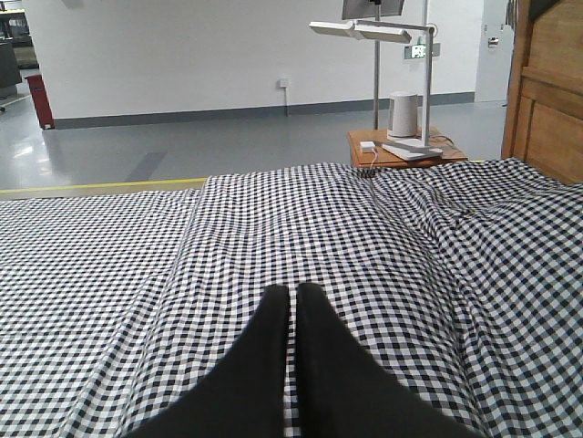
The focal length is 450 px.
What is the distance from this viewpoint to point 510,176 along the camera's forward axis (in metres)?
1.309

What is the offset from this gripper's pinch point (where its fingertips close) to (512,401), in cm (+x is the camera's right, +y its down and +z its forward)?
(30.0, 23.5, 49.3)

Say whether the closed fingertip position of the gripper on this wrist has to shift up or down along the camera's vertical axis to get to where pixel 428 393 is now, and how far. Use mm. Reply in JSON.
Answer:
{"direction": "down", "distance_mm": 200}

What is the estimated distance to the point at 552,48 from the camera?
121.5 cm

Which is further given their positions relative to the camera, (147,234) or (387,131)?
(387,131)

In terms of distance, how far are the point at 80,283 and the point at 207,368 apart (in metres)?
0.517

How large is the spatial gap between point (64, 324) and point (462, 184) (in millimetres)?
1059

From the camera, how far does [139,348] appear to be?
2.635ft

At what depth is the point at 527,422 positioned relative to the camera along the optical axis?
584 mm

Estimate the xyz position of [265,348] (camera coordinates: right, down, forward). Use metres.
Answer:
(-0.005, 0.026, 0.083)

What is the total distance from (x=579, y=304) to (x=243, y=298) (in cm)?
52.1

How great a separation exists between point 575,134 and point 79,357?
1.229 metres

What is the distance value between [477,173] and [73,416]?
1.184 m

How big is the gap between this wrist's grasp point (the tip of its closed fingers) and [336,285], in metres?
0.676

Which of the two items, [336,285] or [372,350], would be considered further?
[336,285]

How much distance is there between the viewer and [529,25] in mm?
1298

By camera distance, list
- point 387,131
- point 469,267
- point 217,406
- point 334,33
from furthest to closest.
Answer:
point 387,131, point 334,33, point 469,267, point 217,406

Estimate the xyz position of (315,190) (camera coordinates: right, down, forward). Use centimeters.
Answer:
(6.8, -3.8, 119.8)

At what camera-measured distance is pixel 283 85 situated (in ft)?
14.914

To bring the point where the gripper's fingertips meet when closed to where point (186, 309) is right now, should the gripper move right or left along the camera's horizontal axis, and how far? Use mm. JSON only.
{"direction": "left", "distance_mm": 178}

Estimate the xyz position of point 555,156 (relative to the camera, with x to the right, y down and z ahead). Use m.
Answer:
(0.727, -0.132, 1.247)

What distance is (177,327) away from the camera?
0.731 metres

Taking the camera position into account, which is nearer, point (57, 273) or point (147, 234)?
point (57, 273)

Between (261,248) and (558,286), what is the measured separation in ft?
1.782

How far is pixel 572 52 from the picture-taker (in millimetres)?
1137

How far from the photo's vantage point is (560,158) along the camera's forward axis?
4.012 feet

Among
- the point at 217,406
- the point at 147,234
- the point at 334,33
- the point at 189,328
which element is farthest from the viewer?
the point at 334,33
